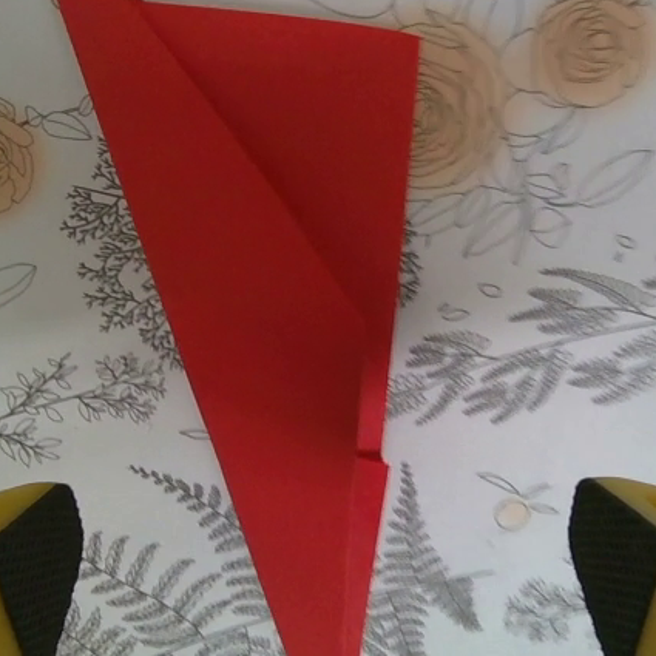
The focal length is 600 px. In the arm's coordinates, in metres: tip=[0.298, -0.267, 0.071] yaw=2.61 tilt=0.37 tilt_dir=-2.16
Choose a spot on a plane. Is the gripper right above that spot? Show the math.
Plane: pixel (277, 301)
Spot straight below the gripper: (318, 418)
Offset right in the image ≈ -0.008 m
Offset up in the image ≈ 0.028 m
Image right, in the arm's axes = (cos(yaw), sin(yaw)) = (cos(2.61), sin(2.61)) = (-0.862, 0.507)
Image up, in the arm's axes = (-sin(yaw), cos(yaw)) = (-0.507, -0.862)
Move = offset right × image right + offset up × image up = -0.008 × (-0.862, 0.507) + 0.028 × (-0.507, -0.862) = (-0.007, -0.028) m
New position = tip + move = (0.298, -0.267) + (-0.007, -0.028) = (0.291, -0.295) m
Distance to move = √((-0.007)² + (-0.028)²) = 0.029 m
Lined up (within 0.02 m)? 0.029 ≥ 0.02, so no
